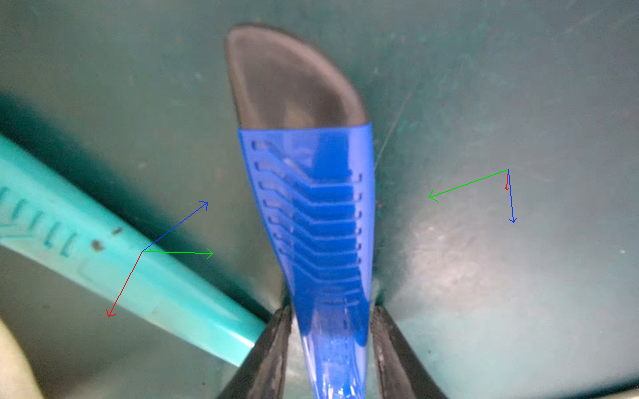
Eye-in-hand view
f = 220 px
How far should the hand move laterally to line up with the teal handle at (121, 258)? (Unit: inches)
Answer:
2.8 inches to the left, roughly.
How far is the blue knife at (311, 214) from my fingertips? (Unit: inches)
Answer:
The blue knife at (311, 214) is 2.2 inches away.
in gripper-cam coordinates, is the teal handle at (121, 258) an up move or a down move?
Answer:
Looks like up.
